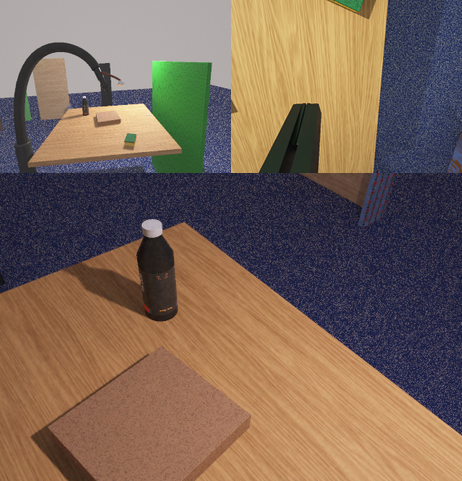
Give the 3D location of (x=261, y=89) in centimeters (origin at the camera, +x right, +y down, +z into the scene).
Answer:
(-17.0, 0.6, 34.2)

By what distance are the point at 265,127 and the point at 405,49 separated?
46.61 inches

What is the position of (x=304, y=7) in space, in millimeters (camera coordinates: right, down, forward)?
(-75, -146, 298)

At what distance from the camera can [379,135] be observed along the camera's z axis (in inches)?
63.29

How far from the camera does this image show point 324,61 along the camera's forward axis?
1.146 ft

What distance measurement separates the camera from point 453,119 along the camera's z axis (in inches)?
72.31

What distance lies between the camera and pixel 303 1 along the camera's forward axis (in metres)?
0.294

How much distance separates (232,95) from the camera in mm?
334

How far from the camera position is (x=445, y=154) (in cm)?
210.2

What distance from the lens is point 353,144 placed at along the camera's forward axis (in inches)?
18.64

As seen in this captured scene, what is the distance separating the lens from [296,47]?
0.324m

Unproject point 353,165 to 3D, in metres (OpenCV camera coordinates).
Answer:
(0.026, 0.249, 0.510)

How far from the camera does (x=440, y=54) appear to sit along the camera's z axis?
1383 millimetres
